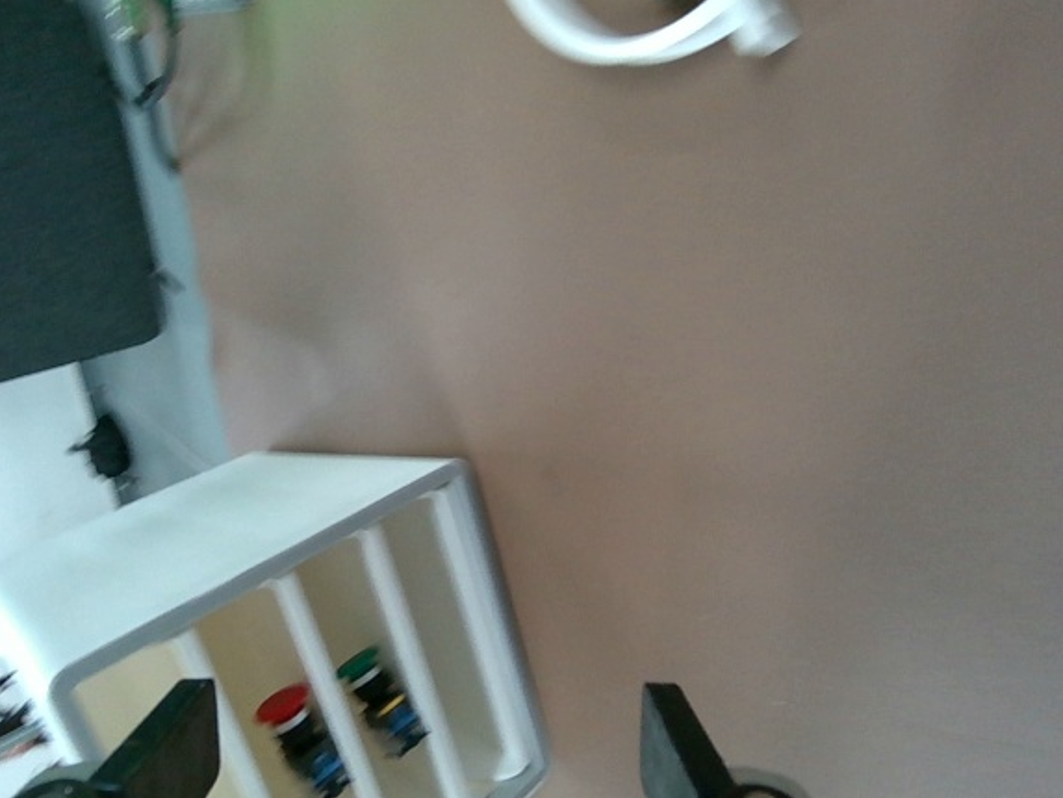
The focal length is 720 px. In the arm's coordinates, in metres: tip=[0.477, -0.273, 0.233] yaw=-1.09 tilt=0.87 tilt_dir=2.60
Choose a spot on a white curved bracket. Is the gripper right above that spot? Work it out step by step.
White curved bracket: pixel (759, 25)
Going straight down, the gripper lands at: (837, 397)
Error right in the picture ≈ -0.053 m
Error up in the picture ≈ 0.144 m
Picture right, in the arm's axes = (cos(yaw), sin(yaw)) = (cos(-1.09), sin(-1.09)) = (0.462, -0.887)
Picture up, in the arm's axes = (-sin(yaw), cos(yaw)) = (0.887, 0.462)
Move = error right · picture right + error up · picture up = -0.053 · (0.462, -0.887) + 0.144 · (0.887, 0.462) = (0.103, 0.114) m
Goal = tip + move = (0.477, -0.273) + (0.103, 0.114) = (0.580, -0.159) m
Length of the move = √(0.103² + 0.114²) = 0.154 m
Lined up (within 0.02 m)? 0.154 ≥ 0.02, so no
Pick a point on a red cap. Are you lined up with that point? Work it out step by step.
Red cap: pixel (281, 706)
Going straight down, the gripper lands at: (837, 397)
Error right in the picture ≈ -0.255 m
Error up in the picture ≈ -0.253 m
Picture right, in the arm's axes = (cos(yaw), sin(yaw)) = (cos(-1.09), sin(-1.09)) = (0.462, -0.887)
Picture up, in the arm's axes = (-sin(yaw), cos(yaw)) = (0.887, 0.462)
Move = error right · picture right + error up · picture up = -0.255 · (0.462, -0.887) + (-0.253) · (0.887, 0.462) = (-0.342, 0.109) m
Goal = tip + move = (0.477, -0.273) + (-0.342, 0.109) = (0.135, -0.164) m
Length of the move = √((-0.342)² + 0.109²) = 0.359 m
Lined up (within 0.02 m)? 0.359 ≥ 0.02, so no
